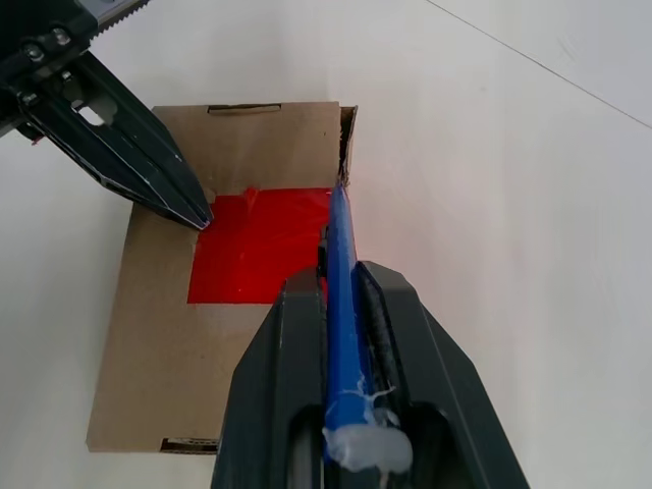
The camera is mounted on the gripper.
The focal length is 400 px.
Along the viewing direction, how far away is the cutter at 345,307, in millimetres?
75 mm
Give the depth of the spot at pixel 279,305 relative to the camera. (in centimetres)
7.2 cm
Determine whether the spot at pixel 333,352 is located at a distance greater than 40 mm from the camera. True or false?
true
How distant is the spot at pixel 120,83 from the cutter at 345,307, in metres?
0.128 m
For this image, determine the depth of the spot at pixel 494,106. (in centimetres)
24.4 cm
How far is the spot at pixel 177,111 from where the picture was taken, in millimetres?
171 mm
